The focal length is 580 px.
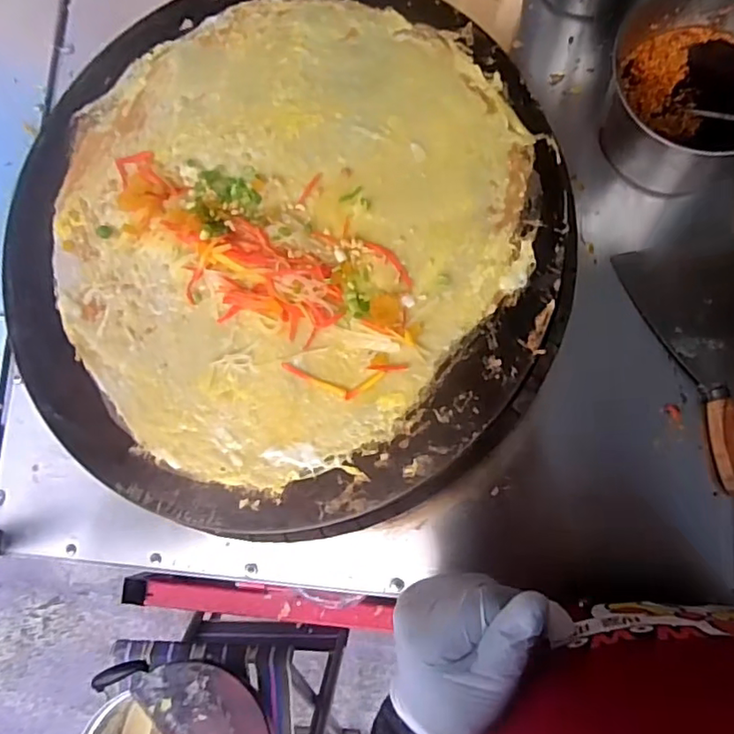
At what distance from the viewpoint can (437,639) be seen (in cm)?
28.0

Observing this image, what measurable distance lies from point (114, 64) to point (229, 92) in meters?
0.104

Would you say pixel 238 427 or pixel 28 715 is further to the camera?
pixel 28 715

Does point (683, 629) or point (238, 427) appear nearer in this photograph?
point (683, 629)

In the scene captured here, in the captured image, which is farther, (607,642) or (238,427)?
(238,427)

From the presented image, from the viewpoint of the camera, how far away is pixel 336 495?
0.403m

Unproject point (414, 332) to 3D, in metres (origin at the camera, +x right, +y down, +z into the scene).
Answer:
(0.035, -0.022, 0.403)

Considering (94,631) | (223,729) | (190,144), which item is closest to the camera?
(190,144)

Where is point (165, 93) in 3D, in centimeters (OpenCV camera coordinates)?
(-15.8, -21.6, 48.4)

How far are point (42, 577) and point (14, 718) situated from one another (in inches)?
14.70

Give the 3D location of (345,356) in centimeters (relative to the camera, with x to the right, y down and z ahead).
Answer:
(-1.4, -0.6, 41.5)

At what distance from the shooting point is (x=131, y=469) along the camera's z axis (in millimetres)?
441

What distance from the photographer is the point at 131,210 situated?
0.467 meters

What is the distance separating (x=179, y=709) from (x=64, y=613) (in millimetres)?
958

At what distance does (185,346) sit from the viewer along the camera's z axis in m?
0.446

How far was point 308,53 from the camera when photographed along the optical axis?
0.458 meters

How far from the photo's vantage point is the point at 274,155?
45.1 centimetres

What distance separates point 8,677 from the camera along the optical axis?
5.065 feet

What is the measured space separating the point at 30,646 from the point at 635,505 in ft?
5.170

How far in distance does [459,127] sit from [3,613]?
174.3cm

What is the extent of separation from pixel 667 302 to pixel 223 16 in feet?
1.411

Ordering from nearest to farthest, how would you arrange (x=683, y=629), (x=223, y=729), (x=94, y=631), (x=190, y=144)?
(x=683, y=629)
(x=190, y=144)
(x=223, y=729)
(x=94, y=631)

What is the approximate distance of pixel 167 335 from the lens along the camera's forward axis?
0.450m
